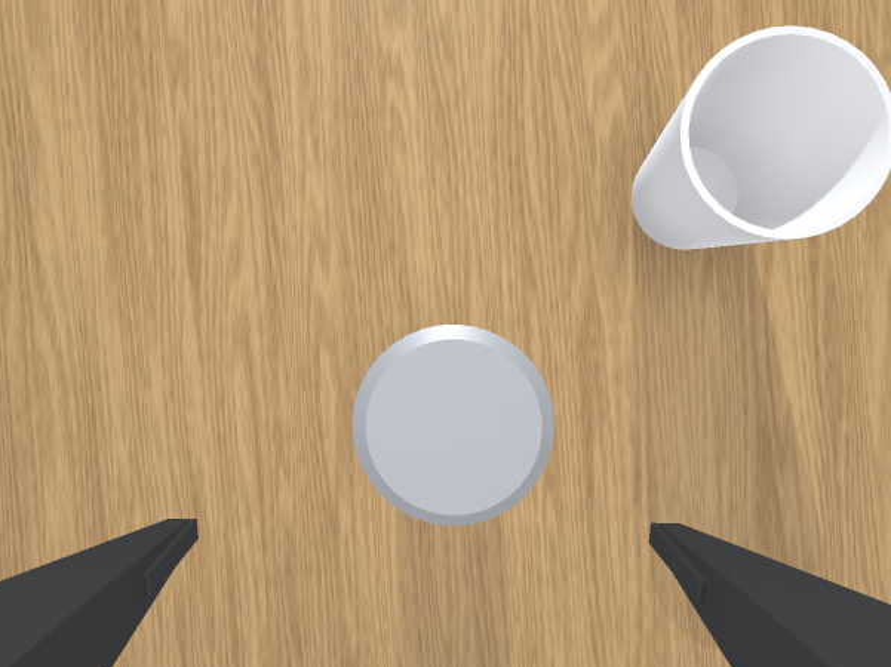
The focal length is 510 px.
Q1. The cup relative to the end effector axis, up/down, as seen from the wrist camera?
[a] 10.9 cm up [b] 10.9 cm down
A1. a

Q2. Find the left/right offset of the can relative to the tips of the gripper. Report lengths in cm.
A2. 0.8 cm to the right

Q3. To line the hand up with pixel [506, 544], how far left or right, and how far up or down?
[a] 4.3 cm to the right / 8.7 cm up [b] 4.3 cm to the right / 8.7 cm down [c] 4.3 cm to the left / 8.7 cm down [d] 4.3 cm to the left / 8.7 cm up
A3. b

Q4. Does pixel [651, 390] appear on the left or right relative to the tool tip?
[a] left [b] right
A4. b

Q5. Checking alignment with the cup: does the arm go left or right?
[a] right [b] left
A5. a

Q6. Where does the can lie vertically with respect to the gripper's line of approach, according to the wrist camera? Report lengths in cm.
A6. 1.7 cm up

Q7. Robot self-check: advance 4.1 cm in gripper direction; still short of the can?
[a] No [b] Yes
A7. a

